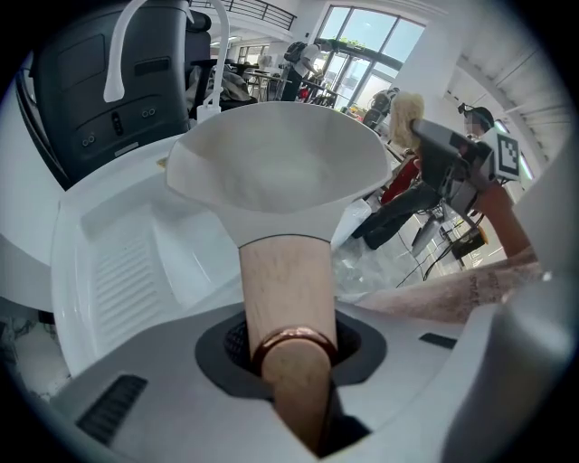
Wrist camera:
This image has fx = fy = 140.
How far does the camera sit from pixel (224, 301)?
about 162 mm

How far does the camera sit from pixel (382, 238)?
about 1593 mm

How far does the camera sit from pixel (198, 118)?
about 220 mm

How far does the camera sit from pixel (167, 291)?
about 157 mm

How far are pixel (198, 118) and pixel (382, 238) from each other?
about 2006 mm

how far is pixel (167, 291) from pixel (224, 301) in real life
about 99 mm

